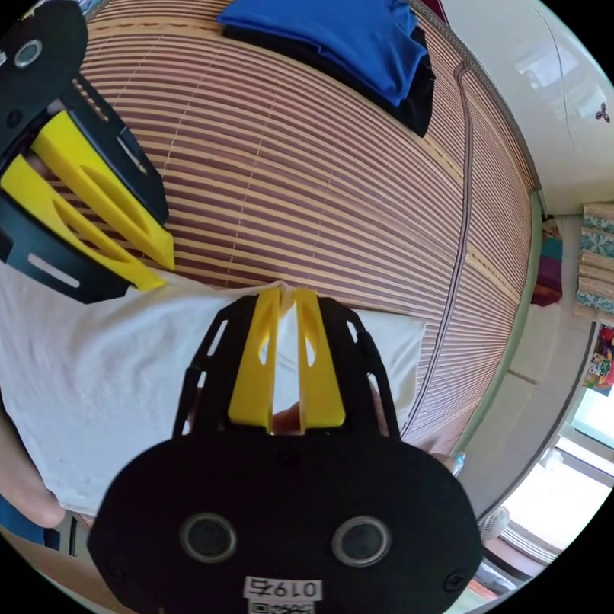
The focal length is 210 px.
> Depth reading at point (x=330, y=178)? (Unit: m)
0.278
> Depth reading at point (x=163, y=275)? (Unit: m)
0.206
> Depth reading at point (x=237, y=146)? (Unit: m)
0.211
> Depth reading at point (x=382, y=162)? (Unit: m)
0.310
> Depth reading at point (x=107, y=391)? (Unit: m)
0.212
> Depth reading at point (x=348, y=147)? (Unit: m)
0.276
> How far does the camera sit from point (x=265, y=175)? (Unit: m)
0.238
